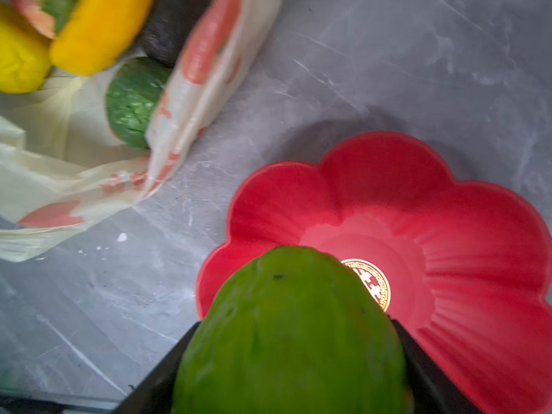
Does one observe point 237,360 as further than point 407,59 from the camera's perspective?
No

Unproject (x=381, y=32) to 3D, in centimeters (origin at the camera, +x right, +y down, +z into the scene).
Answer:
(8.5, -13.1, 17.6)

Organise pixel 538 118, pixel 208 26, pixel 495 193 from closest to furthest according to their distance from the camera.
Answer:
pixel 208 26 < pixel 495 193 < pixel 538 118

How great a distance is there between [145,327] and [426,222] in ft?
1.02

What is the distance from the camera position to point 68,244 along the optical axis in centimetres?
29.3

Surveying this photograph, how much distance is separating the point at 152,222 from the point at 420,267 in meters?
0.27

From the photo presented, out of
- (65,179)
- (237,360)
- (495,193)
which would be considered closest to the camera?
(237,360)

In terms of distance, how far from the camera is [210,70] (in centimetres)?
11.8

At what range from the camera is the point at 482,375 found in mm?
165

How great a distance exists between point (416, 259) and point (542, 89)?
150 millimetres

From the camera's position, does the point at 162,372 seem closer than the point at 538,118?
Yes

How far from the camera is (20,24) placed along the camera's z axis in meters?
0.22

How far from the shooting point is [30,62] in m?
0.23

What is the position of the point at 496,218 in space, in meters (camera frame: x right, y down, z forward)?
(0.143, 0.007, 0.140)

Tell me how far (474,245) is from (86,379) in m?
0.45

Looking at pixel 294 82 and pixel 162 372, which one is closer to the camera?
pixel 162 372

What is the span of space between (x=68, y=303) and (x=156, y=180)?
260 mm

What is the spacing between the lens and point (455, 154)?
175mm

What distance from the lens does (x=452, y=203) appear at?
15.0 cm

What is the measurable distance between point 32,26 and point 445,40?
0.35 m

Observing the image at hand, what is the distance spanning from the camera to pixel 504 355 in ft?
0.52

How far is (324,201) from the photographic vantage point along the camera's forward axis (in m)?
0.19

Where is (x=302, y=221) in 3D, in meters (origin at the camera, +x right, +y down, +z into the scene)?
(0.025, 0.012, 0.209)
